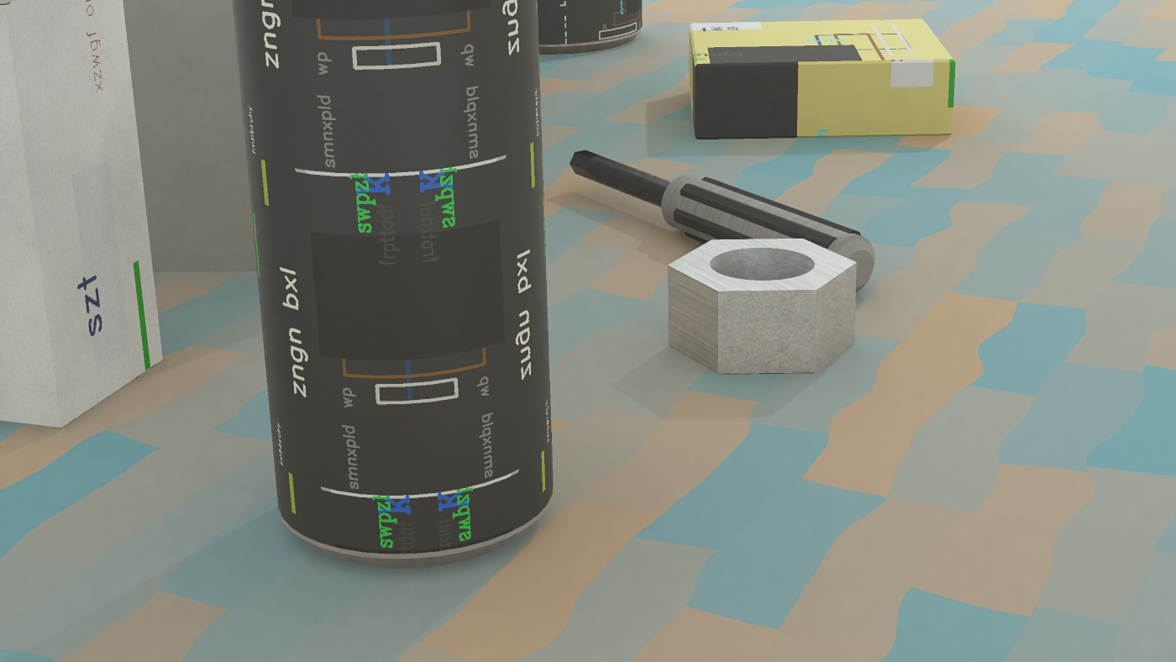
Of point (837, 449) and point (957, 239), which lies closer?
point (837, 449)

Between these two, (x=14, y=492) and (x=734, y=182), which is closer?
(x=14, y=492)

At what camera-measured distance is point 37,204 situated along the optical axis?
0.387 m

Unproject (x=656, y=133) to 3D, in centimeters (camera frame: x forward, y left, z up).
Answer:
(63.5, -2.4, 6.8)

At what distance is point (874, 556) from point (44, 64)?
0.198m

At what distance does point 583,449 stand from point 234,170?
0.158 m

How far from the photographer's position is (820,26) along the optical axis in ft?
2.204

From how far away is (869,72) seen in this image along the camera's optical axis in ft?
2.021

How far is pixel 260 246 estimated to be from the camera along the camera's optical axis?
32.8 cm

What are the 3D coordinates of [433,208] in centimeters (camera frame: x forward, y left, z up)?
(31.2, 2.6, 2.1)

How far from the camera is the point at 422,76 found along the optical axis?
0.304 m

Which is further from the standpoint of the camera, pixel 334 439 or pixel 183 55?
pixel 183 55

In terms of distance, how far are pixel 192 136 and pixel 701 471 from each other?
7.52 inches

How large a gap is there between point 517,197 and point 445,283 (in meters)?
0.020

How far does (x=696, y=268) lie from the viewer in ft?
1.419

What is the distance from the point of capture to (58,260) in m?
0.396

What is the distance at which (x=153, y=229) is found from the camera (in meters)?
0.501
